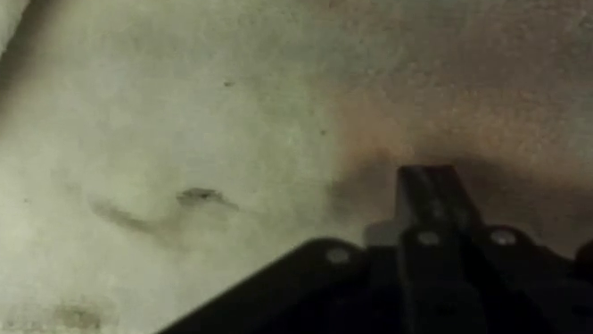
In camera coordinates, the table cloth at pixel (157, 97) has a depth of 7.2 inches.
The camera sees the spot at pixel (126, 68) at a depth of 7.1 inches.
The range from the camera to the spot at pixel (429, 129) is 6.9 inches.
Between the spot at pixel (188, 233) and the spot at pixel (438, 195), the more distant from the lens is the spot at pixel (188, 233).
